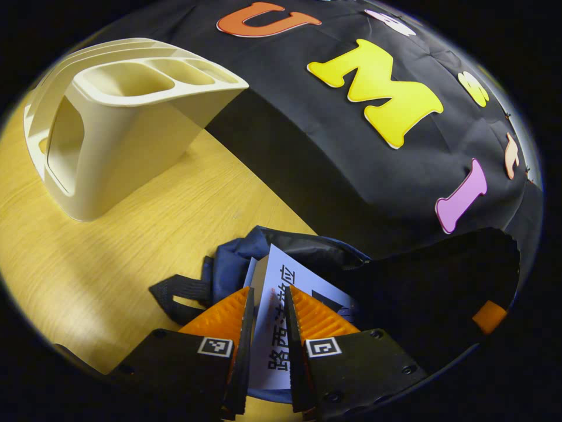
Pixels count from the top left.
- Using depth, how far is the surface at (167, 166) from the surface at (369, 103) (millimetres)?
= 494
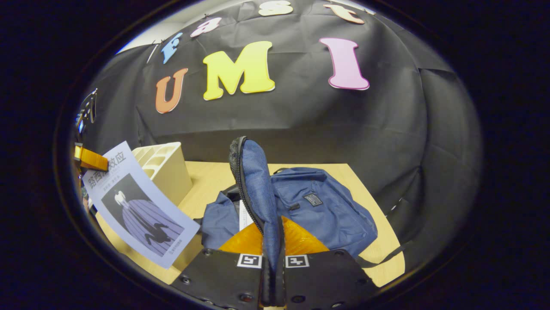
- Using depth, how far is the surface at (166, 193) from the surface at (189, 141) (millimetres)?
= 458
